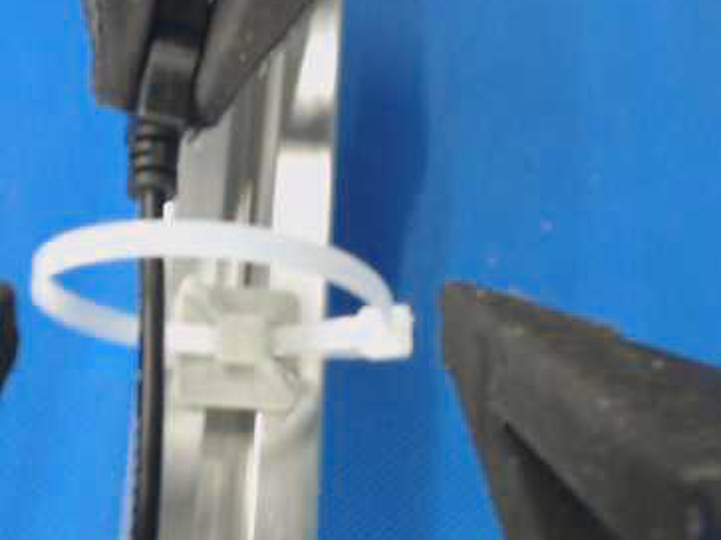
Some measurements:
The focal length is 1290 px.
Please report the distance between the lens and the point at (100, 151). around 0.251m
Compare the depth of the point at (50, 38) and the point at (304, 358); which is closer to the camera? the point at (304, 358)
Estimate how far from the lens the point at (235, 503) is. around 0.205m
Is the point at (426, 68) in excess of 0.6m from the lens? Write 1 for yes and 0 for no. 0
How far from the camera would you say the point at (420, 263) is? around 0.253m
